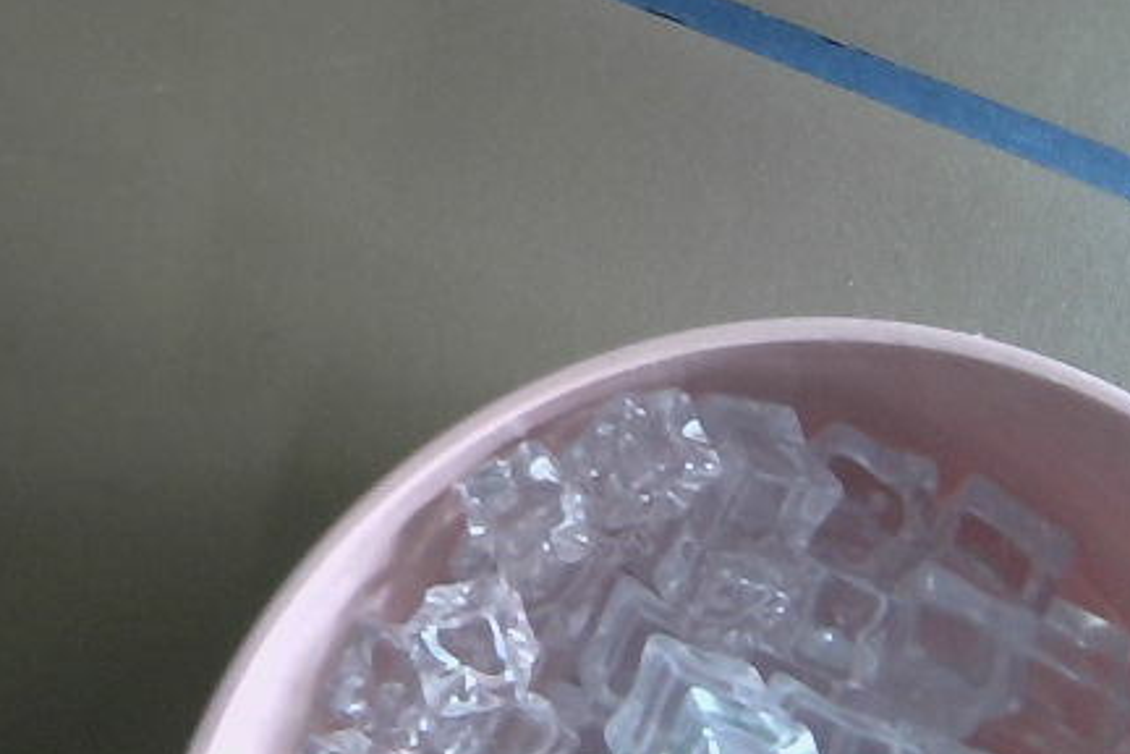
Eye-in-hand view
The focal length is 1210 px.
Can you estimate how wide the ice seen at (995, 538) actually is (m)? Just the number. -> 0.018
So how long's the ice seen at (995, 538) (m)? Just the number. -> 0.025
